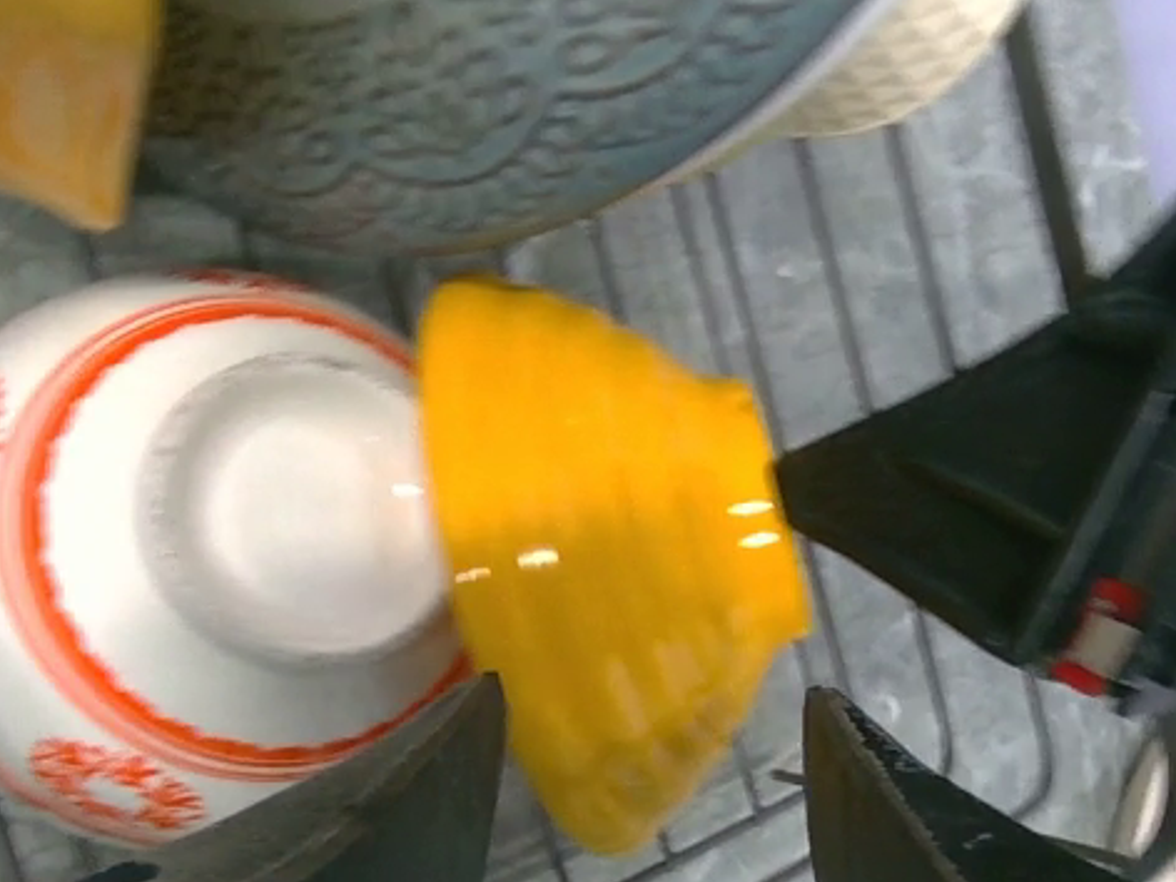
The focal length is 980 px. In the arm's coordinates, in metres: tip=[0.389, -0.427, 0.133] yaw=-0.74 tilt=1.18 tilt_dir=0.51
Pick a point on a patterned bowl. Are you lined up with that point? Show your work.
Patterned bowl: at (369, 120)
Going straight down, the gripper lands at: (583, 711)
Gap right in the picture ≈ -0.046 m
Gap up in the picture ≈ 0.088 m
Picture right, in the arm's axes = (cos(yaw), sin(yaw)) = (cos(-0.74), sin(-0.74)) = (0.738, -0.674)
Picture up, in the arm's axes = (-sin(yaw), cos(yaw)) = (0.674, 0.738)
Move = gap right · picture right + gap up · picture up = -0.046 · (0.738, -0.674) + 0.088 · (0.674, 0.738) = (0.025, 0.096) m
New position = tip + move = (0.389, -0.427) + (0.025, 0.096) = (0.414, -0.331) m
Length of the move = √(0.025² + 0.096²) = 0.099 m
Lined up (within 0.02 m)? 0.099 ≥ 0.02, so no
